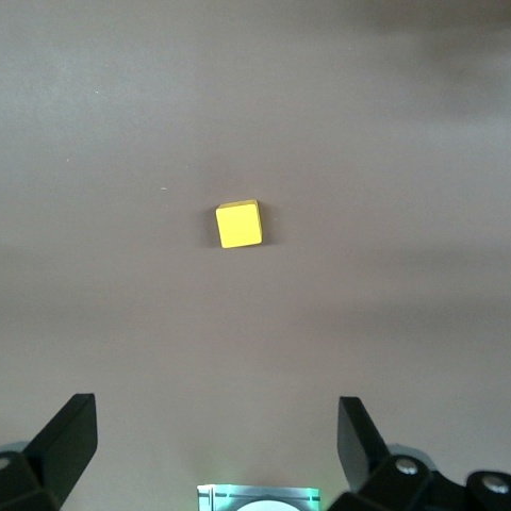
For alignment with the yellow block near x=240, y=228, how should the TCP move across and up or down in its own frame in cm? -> About 0.4 centimeters right and 5.5 centimeters up.
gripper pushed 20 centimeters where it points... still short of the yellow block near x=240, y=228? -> Yes
